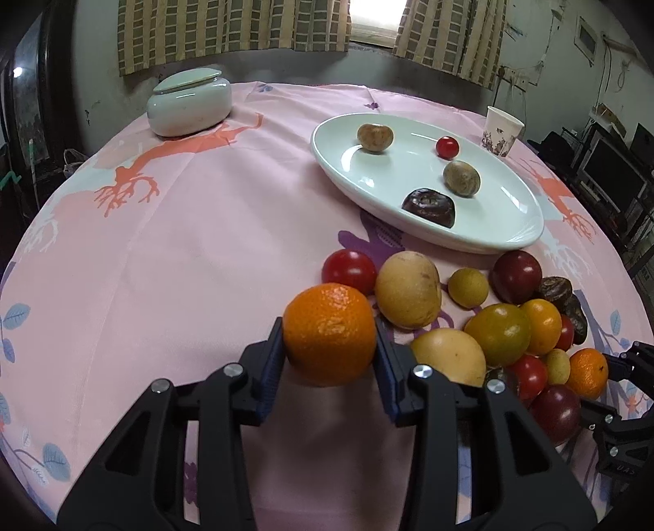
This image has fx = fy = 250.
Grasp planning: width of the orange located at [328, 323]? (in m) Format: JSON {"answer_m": 0.036}
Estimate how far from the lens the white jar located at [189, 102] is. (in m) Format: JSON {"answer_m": 0.250}
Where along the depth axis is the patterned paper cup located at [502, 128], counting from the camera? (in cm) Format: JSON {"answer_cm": 29.2}
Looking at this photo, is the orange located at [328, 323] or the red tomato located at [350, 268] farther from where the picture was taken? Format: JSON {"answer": "red tomato"}
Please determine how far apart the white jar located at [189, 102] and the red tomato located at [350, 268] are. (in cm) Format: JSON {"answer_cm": 31.3}
